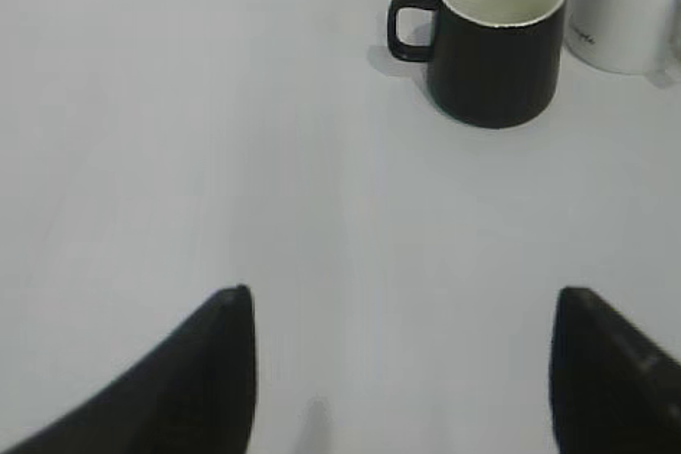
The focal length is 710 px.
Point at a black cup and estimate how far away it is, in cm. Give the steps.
Pixel: (491, 56)
Opposite edges: (387, 30), (561, 43)
Span in pixels = sqrt((561 - 387)^2 + (43 - 30)^2) = 174 px
Real span: about 11.4 cm
Depth = focal length * real span / span in pixels = 710 * 11.4 / 174 = 46.5 cm
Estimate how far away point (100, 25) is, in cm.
55.2
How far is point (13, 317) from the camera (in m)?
0.381
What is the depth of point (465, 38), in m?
0.429
